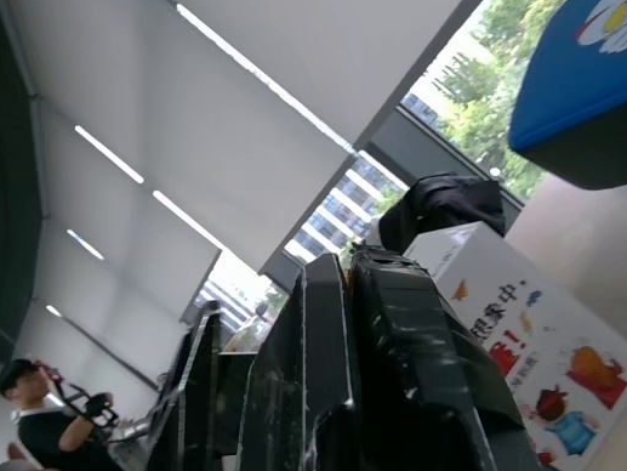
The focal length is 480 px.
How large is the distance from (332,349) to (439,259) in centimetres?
25.7

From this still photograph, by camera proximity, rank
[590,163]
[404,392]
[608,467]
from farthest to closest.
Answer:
[590,163], [608,467], [404,392]

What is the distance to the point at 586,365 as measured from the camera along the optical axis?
0.286 m

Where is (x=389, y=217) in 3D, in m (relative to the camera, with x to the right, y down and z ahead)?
(0.170, -0.039, 1.068)

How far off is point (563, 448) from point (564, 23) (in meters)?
0.351

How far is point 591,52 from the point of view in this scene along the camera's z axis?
0.358 meters

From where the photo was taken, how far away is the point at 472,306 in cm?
28.3

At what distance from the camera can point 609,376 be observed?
287 millimetres

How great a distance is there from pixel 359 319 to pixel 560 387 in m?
0.262

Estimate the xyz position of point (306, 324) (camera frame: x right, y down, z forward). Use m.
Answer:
(-0.001, 0.012, 0.067)

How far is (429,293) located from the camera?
72mm

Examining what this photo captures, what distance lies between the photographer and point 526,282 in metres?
0.287

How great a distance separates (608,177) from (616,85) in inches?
4.39

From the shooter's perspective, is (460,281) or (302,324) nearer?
(302,324)

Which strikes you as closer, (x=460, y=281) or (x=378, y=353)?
(x=378, y=353)

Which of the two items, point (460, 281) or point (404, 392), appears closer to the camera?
point (404, 392)

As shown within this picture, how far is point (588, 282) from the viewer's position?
1.328ft

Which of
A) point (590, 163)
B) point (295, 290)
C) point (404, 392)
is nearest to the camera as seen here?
point (404, 392)

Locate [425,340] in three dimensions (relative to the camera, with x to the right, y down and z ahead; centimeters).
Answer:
(1.4, 1.4, 6.2)

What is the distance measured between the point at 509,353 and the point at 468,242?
6.9 centimetres

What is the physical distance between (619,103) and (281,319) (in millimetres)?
334

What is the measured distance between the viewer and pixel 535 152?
406 millimetres

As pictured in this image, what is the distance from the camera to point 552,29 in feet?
1.426
